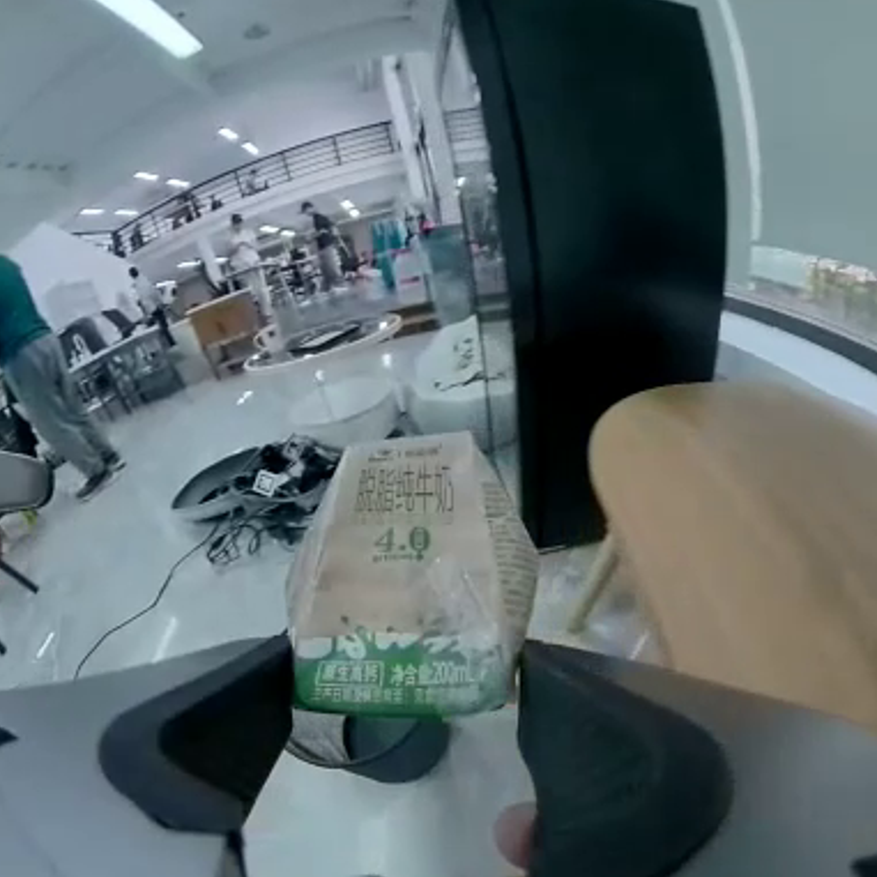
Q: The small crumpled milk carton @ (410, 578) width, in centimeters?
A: approx. 7 centimetres
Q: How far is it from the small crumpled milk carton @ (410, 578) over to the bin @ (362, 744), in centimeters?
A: approx. 61 centimetres
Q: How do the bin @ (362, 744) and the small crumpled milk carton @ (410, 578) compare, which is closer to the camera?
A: the small crumpled milk carton
